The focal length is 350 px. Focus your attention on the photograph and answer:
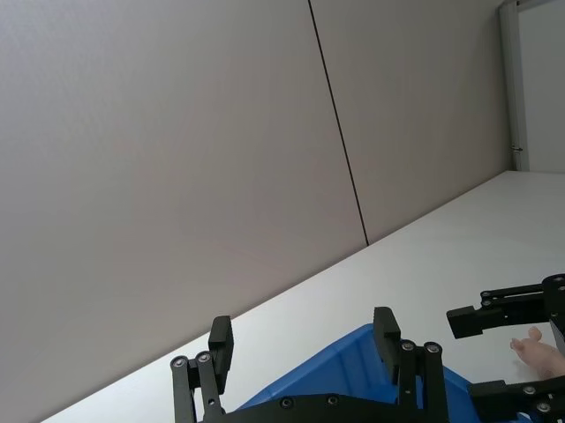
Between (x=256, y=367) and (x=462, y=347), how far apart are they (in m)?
0.24

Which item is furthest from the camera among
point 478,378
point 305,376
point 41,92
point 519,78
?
point 519,78

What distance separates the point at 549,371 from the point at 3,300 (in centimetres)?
56.3

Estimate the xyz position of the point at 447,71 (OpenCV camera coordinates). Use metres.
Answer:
(0.314, -0.259, 0.665)

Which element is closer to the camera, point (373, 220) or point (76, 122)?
point (76, 122)

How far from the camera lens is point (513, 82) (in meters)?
0.71

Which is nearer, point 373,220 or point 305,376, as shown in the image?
point 305,376

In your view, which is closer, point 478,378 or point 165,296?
point 478,378

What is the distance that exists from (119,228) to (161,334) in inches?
6.53

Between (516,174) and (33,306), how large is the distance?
90.6 centimetres

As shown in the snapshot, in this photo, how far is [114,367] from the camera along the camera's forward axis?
47.3 cm

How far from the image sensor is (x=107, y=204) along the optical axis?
447 millimetres

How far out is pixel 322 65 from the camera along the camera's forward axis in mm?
556

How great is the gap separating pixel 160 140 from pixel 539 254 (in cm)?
55.0

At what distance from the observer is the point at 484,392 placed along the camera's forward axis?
0.16m

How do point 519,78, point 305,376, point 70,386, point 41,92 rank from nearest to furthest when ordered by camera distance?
point 305,376
point 41,92
point 70,386
point 519,78

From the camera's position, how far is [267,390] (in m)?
0.29

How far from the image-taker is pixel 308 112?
0.56 meters

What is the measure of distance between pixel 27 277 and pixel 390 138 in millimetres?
588

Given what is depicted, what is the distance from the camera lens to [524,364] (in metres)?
0.33

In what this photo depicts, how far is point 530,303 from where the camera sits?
0.716 feet

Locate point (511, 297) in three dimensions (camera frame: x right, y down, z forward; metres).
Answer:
(0.148, 0.059, 0.224)

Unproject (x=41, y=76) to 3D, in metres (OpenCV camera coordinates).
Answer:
(-0.282, -0.152, 0.401)
